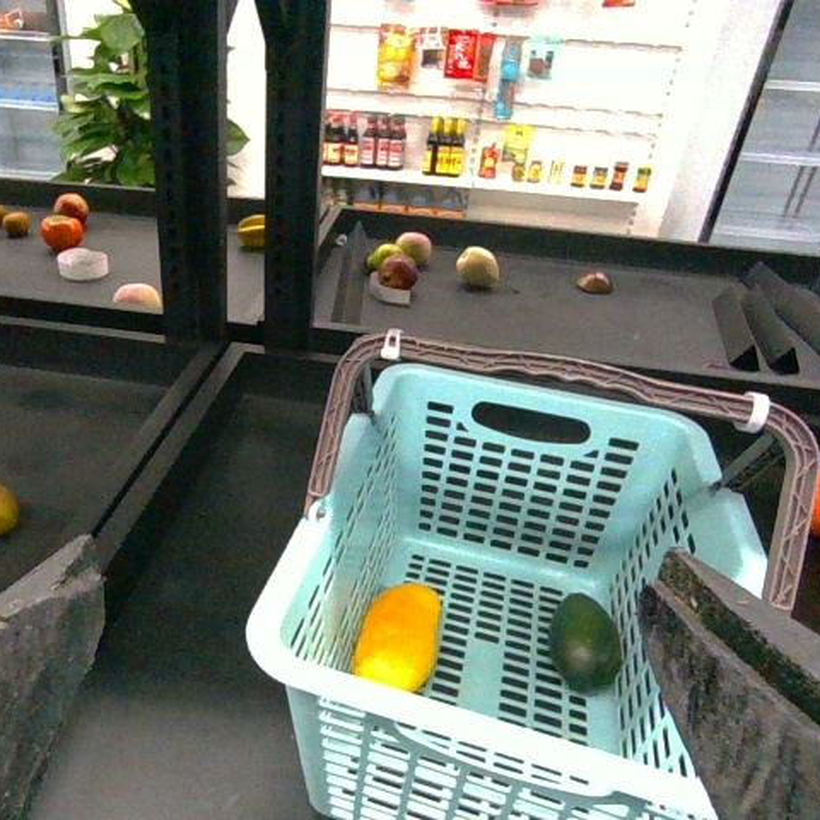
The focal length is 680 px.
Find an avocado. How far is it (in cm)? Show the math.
Location: (583, 639)
Opposite edges: (562, 601), (604, 685)
Apparent span = √((604 - 562)² + (685 - 601)²) = 94 px
Physical span ≈ 7.6 cm
Depth = focal length · physical span / apparent span = 680 · 7.6 / 94 = 55.0 cm
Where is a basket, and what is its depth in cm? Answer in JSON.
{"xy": [515, 496], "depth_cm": 68.1}
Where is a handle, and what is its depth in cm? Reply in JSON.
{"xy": [735, 409], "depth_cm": 39.9}
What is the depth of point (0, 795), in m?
0.079
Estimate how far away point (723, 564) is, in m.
0.463
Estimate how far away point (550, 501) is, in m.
0.670
